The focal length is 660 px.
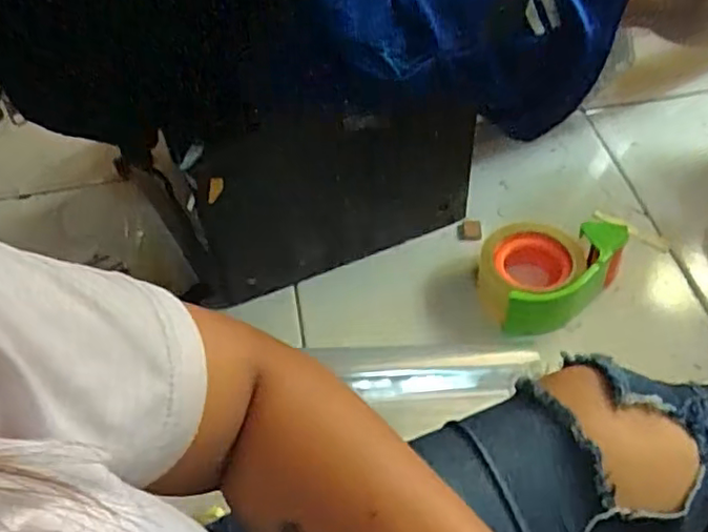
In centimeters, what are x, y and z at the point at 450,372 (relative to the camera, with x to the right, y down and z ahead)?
(9.0, 10.0, 61.5)

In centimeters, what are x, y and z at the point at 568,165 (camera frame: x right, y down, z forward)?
(25.6, -11.9, 78.2)

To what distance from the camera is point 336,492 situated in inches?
11.10

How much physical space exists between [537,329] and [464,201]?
170 mm

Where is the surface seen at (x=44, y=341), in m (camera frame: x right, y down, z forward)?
(-0.102, 0.025, 0.217)

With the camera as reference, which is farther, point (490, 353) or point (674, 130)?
point (674, 130)

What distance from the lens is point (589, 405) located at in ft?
1.358

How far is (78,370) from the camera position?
0.728 feet

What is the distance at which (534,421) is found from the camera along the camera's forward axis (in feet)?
1.335

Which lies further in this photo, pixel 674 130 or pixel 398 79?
pixel 674 130

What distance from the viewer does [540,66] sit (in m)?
0.588

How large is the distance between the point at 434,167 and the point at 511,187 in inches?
5.79

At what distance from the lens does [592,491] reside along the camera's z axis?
378 mm

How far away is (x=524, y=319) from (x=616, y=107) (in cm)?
37.8

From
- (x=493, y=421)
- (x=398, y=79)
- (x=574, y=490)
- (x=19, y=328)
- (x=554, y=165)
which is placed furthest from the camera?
(x=554, y=165)

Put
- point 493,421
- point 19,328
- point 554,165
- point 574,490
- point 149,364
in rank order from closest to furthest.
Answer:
point 19,328, point 149,364, point 574,490, point 493,421, point 554,165

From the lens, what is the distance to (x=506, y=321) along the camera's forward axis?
0.634m

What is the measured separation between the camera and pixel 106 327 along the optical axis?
24.3cm

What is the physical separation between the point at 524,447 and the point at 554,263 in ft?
1.039

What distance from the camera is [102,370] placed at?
0.231m

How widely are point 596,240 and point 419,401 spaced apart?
0.235 m

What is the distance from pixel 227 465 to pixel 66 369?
9.3 cm

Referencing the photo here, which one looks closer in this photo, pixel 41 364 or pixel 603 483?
pixel 41 364
